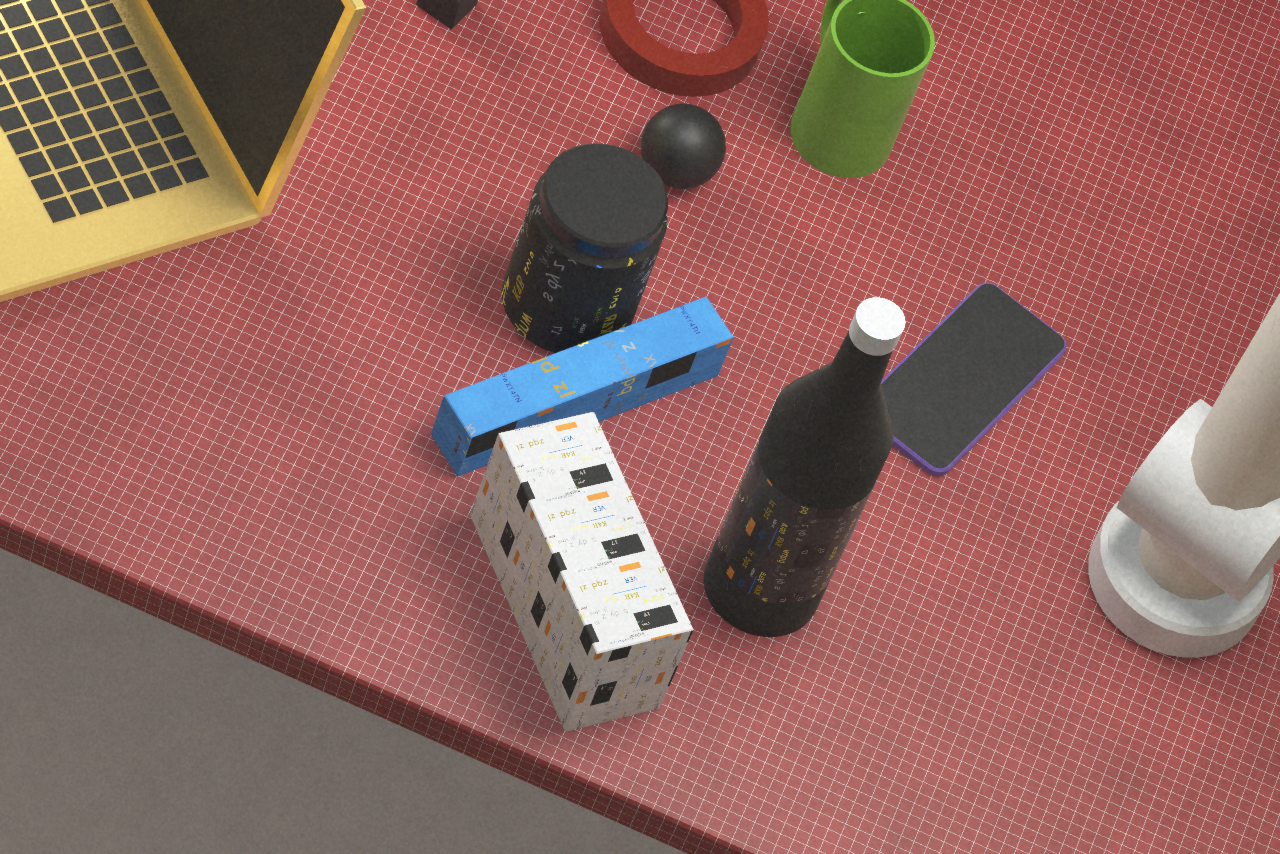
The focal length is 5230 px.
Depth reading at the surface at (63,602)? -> I'd say 4.09 meters.
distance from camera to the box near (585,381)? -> 3.32 meters or so.
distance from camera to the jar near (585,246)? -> That's 3.29 meters.
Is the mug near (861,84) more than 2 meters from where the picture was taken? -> Yes.
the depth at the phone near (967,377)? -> Estimated at 3.43 meters.
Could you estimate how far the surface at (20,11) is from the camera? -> Around 3.43 meters.
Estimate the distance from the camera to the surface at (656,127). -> That's 3.45 meters.
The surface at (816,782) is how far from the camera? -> 3.25 meters.
